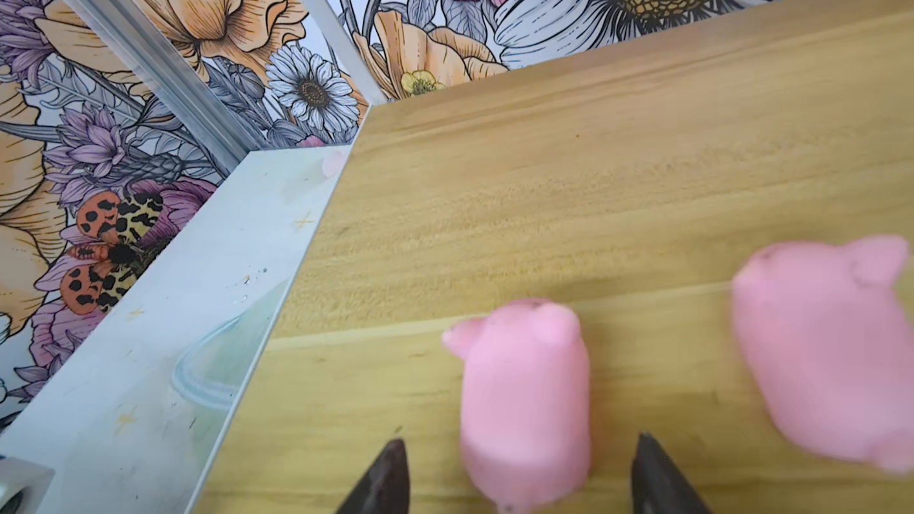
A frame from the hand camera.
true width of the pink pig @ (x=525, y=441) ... 2.8cm
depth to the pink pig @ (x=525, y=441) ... 8.9cm
